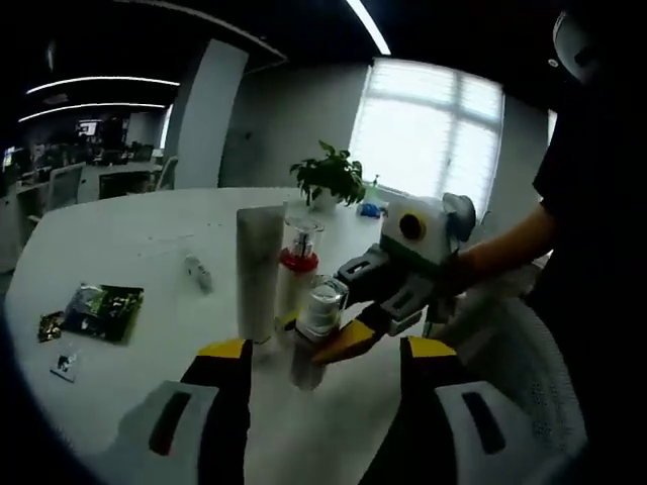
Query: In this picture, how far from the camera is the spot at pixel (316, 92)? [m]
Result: 2.47 m
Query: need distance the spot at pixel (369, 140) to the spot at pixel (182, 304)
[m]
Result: 2.60 m
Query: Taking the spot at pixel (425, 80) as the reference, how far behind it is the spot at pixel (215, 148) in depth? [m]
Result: 0.70 m
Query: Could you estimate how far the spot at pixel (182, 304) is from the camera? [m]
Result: 0.27 m
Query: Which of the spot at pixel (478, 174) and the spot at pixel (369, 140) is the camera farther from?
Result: The spot at pixel (369, 140)
